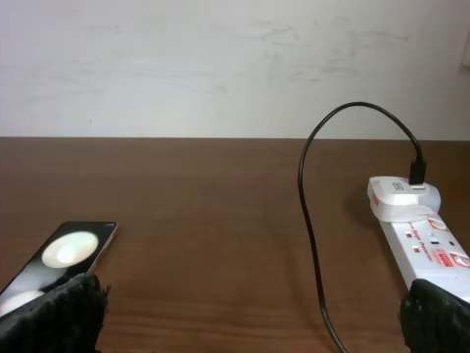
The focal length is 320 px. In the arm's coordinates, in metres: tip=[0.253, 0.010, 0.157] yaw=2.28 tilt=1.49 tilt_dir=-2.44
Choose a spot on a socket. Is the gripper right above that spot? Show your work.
Socket: pixel (432, 244)
Spot straight below the gripper: below the image
Offset right in the image ~ 0.175 m
Offset up in the image ~ 0.181 m
Image right, in the arm's axes = (cos(yaw), sin(yaw)) = (cos(2.28), sin(2.28)) = (-0.651, 0.759)
Image up, in the arm's axes = (-sin(yaw), cos(yaw)) = (-0.759, -0.651)
Move = offset right * image right + offset up * image up = 0.175 * (-0.651, 0.759) + 0.181 * (-0.759, -0.651) = (-0.251, 0.015) m
Goal = tip + move = (0.253, 0.010) + (-0.251, 0.015) = (0.002, 0.025) m
Length of the move = sqrt((-0.251)**2 + 0.015**2) = 0.251 m
Lined up (within 0.02 m)? 0.251 >= 0.02, so no
